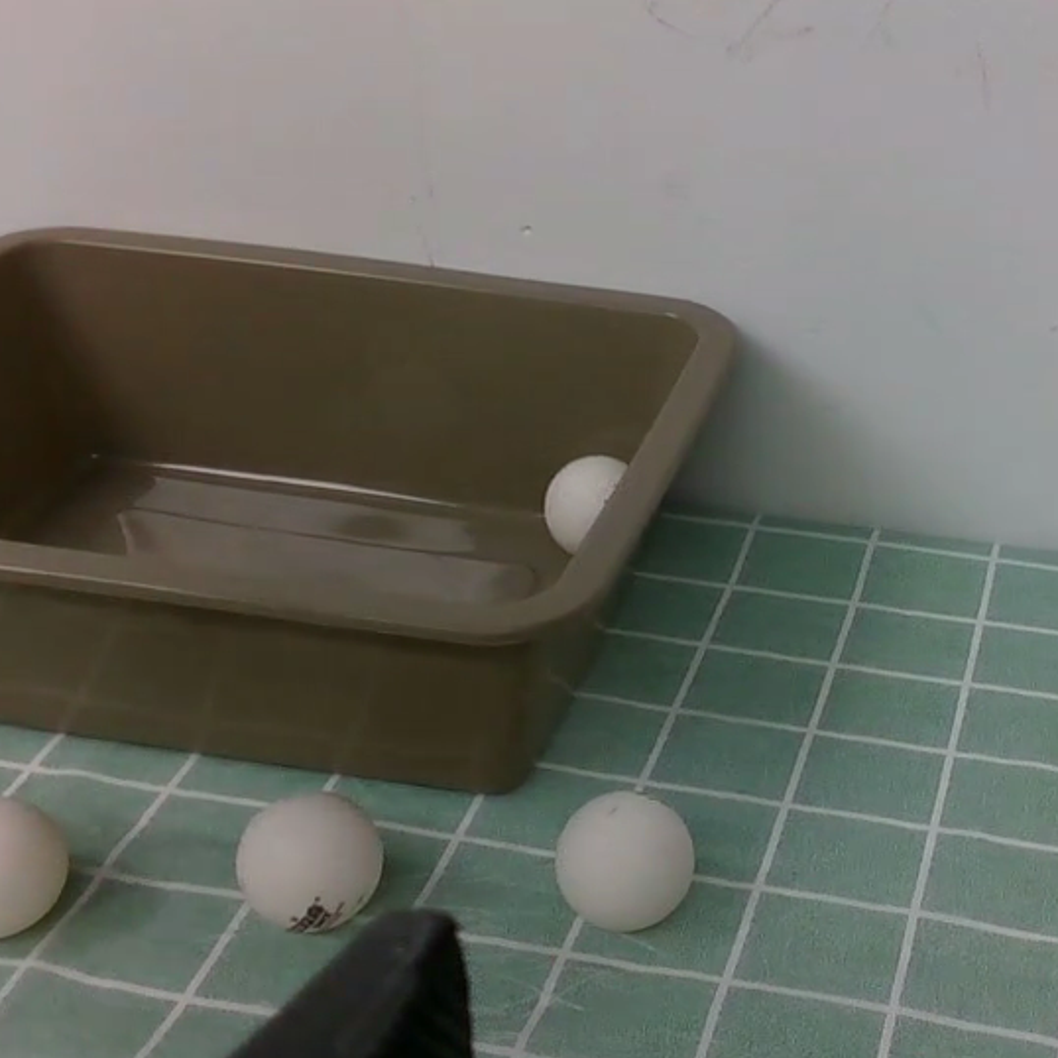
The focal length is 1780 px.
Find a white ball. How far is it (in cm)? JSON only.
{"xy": [628, 842], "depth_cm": 50.6}
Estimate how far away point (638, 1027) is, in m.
0.494
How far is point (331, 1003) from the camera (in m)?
0.100
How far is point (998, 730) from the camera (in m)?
0.610
